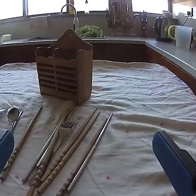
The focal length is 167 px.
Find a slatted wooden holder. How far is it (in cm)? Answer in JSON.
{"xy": [65, 70], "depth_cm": 41.1}
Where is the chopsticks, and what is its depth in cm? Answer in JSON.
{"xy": [68, 154], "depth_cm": 25.4}
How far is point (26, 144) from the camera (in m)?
0.279
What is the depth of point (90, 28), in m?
1.679
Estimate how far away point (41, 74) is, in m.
0.465
